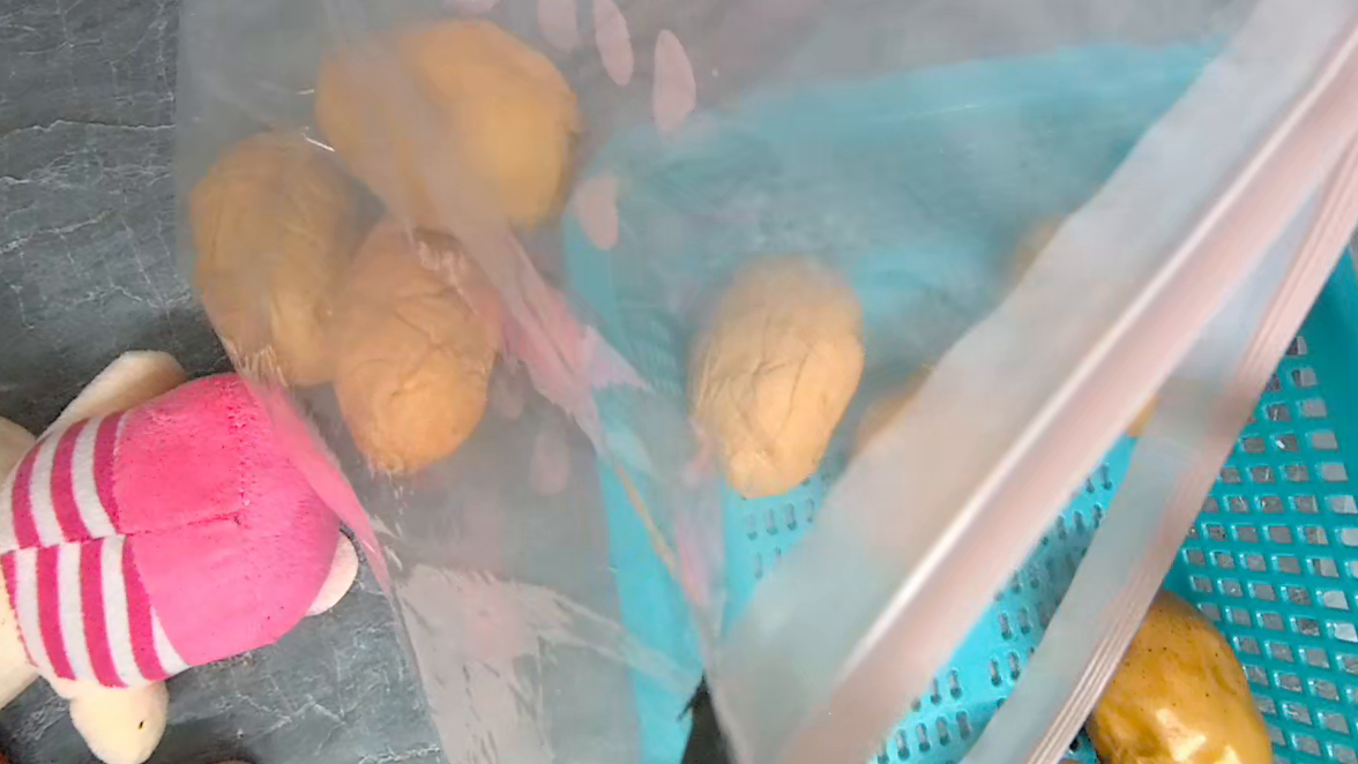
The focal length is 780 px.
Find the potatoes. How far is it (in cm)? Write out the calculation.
Pixel: (418, 344)
Edge pixels: (334, 335), (491, 369)
Size in pixels = sqrt((491 - 334)^2 + (369 - 335)^2) = 161 px
Physical size: about 5.1 cm
Distance = focal length * physical size / size in pixels = 780 * 5.1 / 161 = 24.7 cm
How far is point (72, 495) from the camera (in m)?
0.239
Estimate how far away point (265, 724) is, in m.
0.291
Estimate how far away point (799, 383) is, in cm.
28.0
